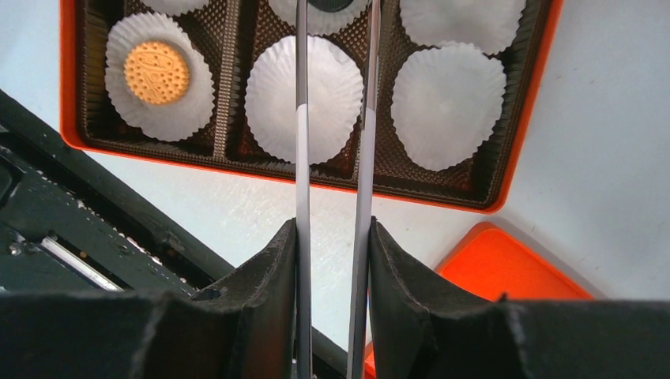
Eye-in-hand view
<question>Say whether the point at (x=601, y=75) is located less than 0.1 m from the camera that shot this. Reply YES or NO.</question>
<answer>NO</answer>
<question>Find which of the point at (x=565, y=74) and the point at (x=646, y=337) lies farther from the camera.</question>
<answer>the point at (x=565, y=74)</answer>
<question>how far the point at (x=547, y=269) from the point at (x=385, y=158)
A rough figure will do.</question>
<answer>0.19 m</answer>
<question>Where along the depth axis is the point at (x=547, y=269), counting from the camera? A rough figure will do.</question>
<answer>0.32 m</answer>
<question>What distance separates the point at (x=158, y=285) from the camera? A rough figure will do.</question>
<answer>0.32 m</answer>
